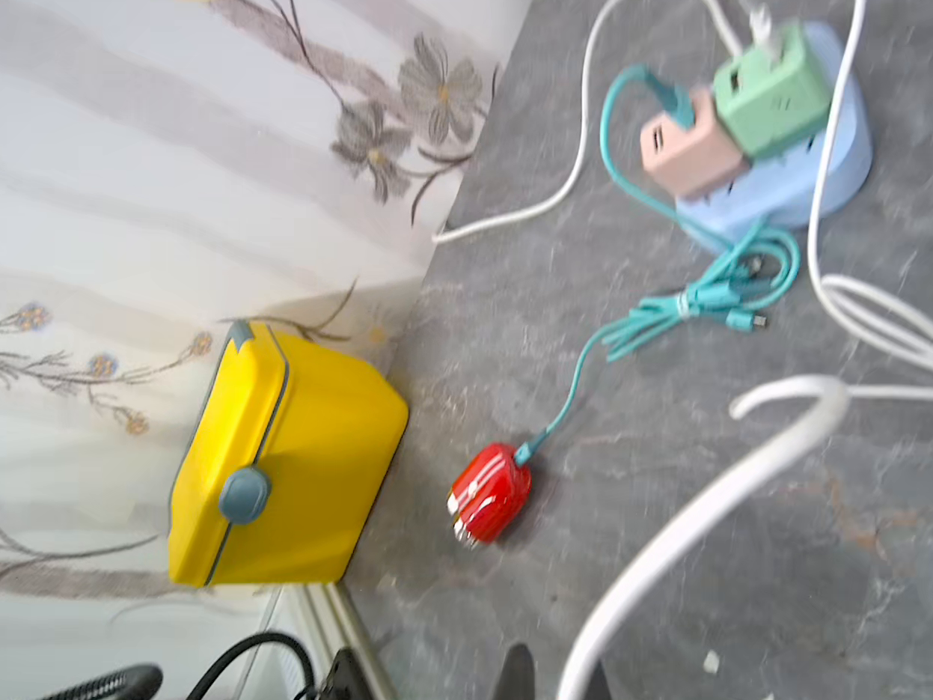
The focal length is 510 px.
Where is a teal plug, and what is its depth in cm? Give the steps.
Location: (770, 93)
Endpoints: (748, 49), (798, 141)
Apparent size = √((798 − 748)² + (141 − 49)²) = 105 px
Actual size ≈ 4.7 cm
Distance from the camera = focal length × actual size ÷ apparent size = 510 × 4.7 ÷ 105 = 22.8 cm
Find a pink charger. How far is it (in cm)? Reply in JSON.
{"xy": [695, 158], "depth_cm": 25.4}
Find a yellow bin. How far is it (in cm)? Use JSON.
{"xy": [306, 417], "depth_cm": 46.3}
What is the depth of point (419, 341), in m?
0.557
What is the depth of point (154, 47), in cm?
45.2
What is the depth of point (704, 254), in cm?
31.5
